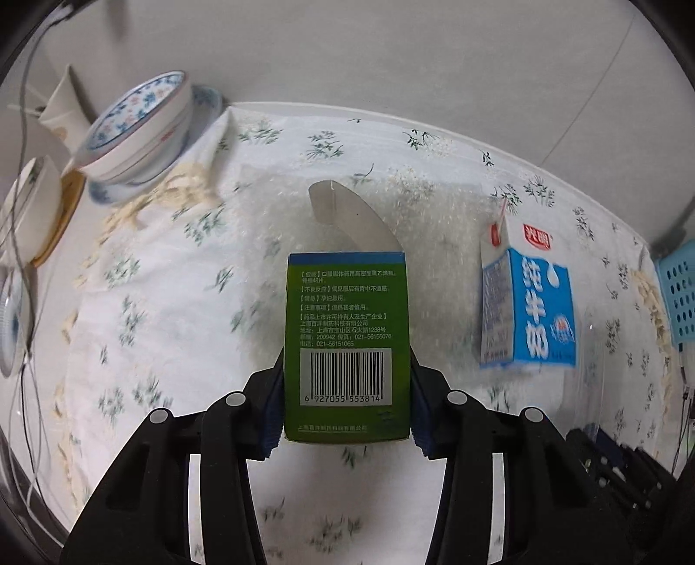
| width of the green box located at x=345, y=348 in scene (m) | 0.045 |
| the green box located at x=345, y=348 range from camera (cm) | 9.3 |
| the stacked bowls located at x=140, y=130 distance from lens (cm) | 14.7 |
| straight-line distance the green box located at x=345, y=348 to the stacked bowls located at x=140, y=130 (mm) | 238 |
